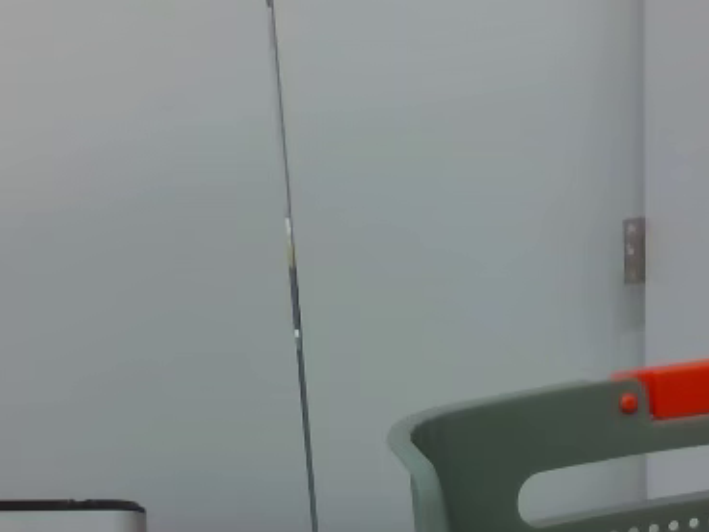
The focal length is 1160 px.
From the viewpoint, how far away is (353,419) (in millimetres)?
812

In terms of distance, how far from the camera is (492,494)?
501mm

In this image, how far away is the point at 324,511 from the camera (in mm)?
823

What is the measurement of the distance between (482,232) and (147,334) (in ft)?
0.772

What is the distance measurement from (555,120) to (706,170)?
0.382 feet

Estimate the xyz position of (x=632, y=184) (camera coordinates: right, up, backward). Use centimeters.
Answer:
(18.4, 5.4, -79.0)

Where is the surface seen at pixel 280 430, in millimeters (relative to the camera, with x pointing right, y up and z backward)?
(-51, -115, -803)

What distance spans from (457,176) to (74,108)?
0.823 feet

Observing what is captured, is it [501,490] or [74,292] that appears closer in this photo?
[501,490]

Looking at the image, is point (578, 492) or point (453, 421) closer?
point (453, 421)

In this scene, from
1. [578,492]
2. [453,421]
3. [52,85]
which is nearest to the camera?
[453,421]

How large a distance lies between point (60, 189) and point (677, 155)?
382 mm

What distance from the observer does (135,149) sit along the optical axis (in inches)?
29.16

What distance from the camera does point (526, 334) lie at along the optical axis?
2.682 ft

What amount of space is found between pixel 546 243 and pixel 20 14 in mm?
370

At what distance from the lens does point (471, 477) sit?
49.5 cm

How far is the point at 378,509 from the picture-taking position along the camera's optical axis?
2.727 feet

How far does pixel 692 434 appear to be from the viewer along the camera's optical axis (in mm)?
520

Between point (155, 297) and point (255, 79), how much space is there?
0.155 meters

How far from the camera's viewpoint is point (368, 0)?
74.6cm

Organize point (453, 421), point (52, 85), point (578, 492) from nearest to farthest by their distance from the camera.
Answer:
point (453, 421) < point (52, 85) < point (578, 492)

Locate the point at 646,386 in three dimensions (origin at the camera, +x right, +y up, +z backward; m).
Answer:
(0.128, -0.053, -0.516)
